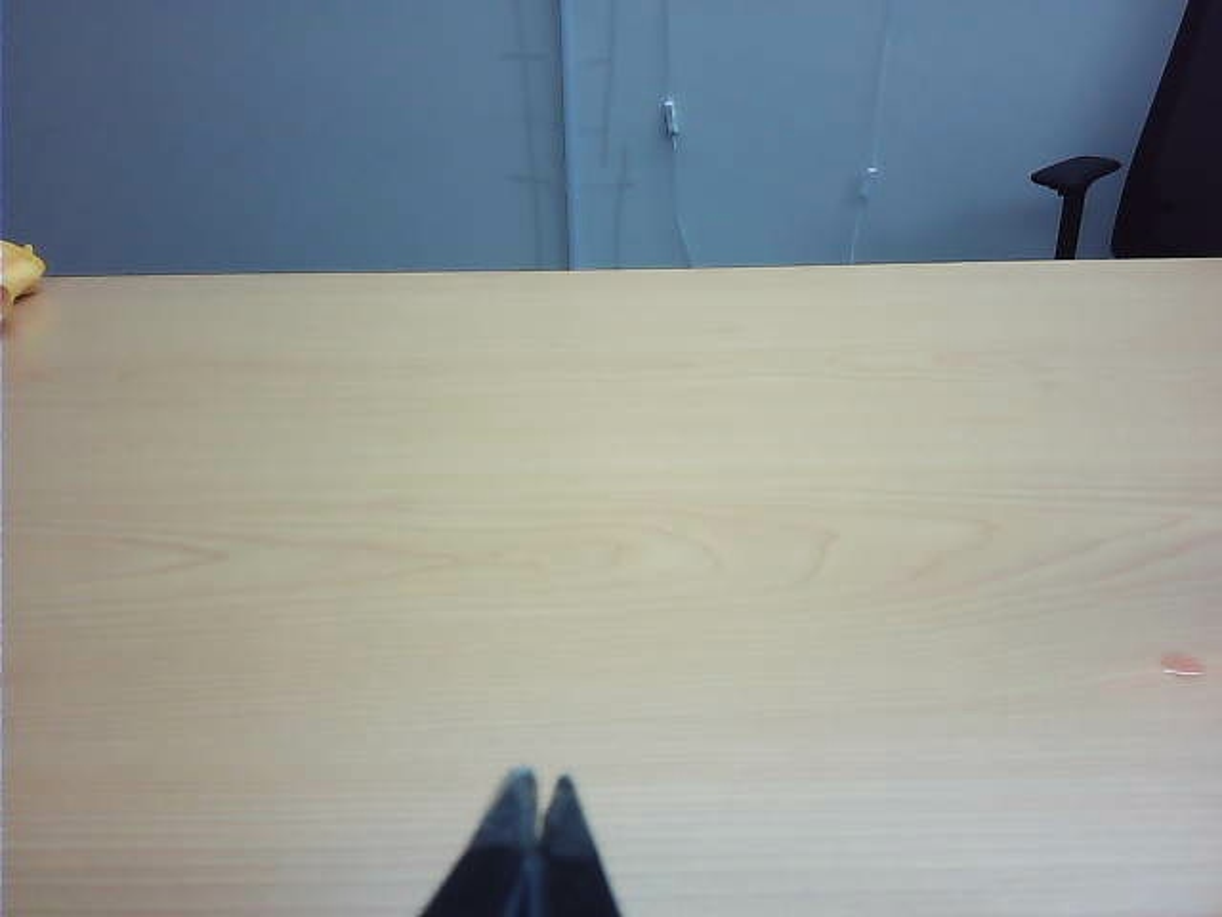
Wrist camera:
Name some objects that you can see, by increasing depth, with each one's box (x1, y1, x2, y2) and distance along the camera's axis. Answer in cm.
yellow object: [0, 241, 46, 302], 62.3 cm
black office chair: [1031, 0, 1222, 260], 154.6 cm

